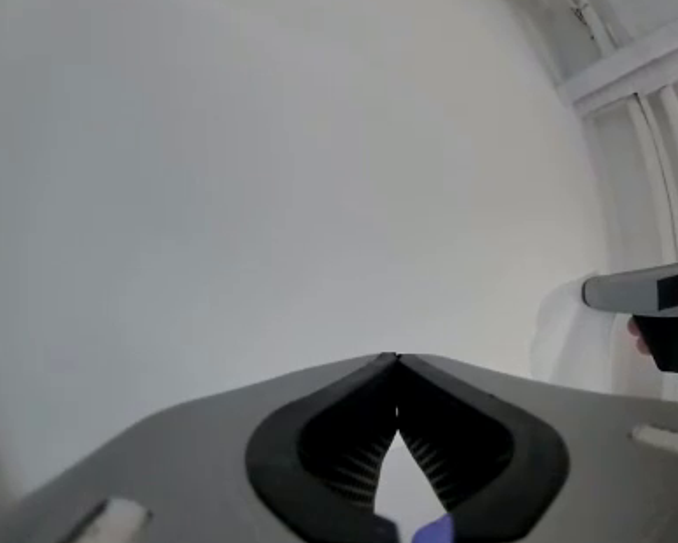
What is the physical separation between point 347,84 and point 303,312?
1.722 feet

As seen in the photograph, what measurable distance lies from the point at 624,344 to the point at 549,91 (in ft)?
4.607

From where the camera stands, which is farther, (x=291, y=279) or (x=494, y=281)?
(x=494, y=281)

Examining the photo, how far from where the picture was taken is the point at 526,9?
34.95 inches

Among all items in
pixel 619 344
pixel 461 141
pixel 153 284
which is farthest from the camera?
pixel 619 344

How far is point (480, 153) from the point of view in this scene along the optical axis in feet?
2.148

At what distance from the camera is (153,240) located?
428 millimetres

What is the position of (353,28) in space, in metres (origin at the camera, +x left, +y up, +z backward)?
(-0.010, 0.658, -0.545)

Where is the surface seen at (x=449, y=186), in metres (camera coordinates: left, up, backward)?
(-0.280, 0.215, -0.611)

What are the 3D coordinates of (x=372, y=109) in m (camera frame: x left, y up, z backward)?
(-0.069, 0.386, -0.554)

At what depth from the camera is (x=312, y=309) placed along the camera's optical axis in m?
0.506

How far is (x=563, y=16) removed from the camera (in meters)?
0.841

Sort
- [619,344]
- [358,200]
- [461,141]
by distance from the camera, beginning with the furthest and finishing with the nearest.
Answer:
[619,344] → [461,141] → [358,200]

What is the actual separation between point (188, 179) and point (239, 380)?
36.7 cm

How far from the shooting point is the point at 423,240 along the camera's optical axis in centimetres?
57.9

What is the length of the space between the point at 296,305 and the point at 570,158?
4.220ft

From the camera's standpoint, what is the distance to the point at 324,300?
20.18 inches

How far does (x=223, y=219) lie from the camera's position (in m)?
0.463

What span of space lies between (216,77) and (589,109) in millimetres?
1736

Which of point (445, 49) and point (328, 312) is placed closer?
point (328, 312)

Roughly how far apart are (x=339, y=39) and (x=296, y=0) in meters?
0.175

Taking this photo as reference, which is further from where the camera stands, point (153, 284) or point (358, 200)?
point (358, 200)

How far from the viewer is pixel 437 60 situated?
62.5 centimetres
